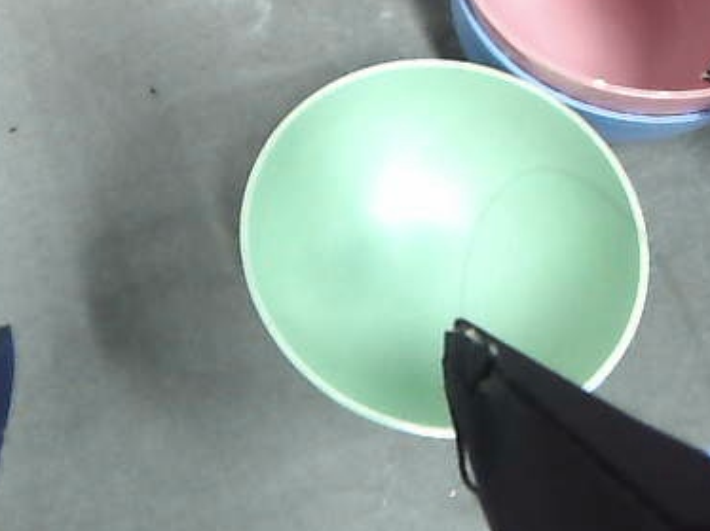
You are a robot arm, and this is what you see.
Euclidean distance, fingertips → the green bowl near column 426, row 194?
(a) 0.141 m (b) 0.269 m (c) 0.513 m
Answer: b
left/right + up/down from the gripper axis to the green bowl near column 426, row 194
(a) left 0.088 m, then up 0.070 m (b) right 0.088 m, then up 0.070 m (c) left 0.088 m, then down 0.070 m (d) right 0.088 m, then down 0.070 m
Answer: d
